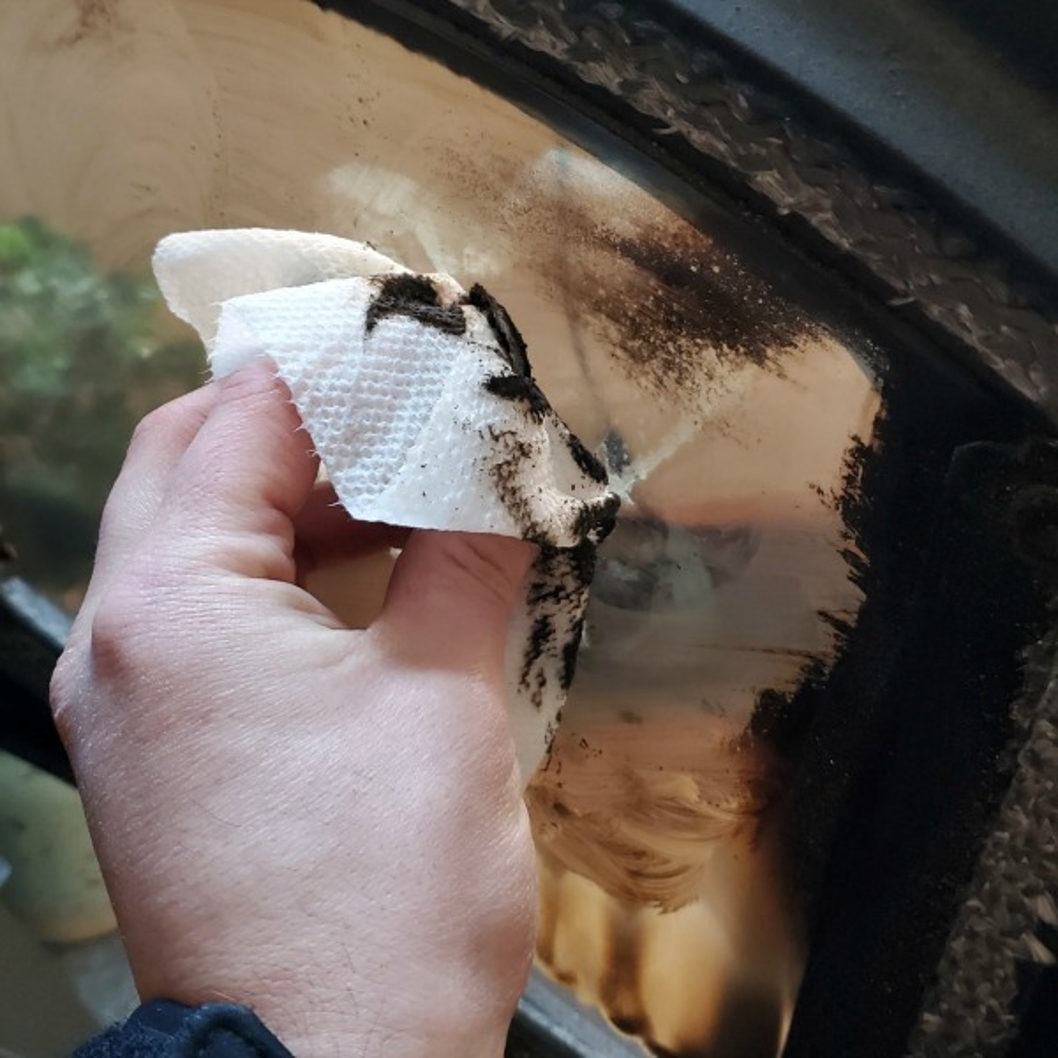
### Depth estimate for the paper towel at <413, 420>, please.
About 395 mm

### What's the camera depth reading for the jacket cuff at <187, 1034>?
About 346 mm

### depth of the point at <515, 90>
About 448 mm

### Pick the farther one: the point at <335, 836> or the point at <126, 59>.
The point at <126, 59>

### Could you check if the point at <685, 133> is closer to the camera than 530 mm? Answer yes or no.
Yes

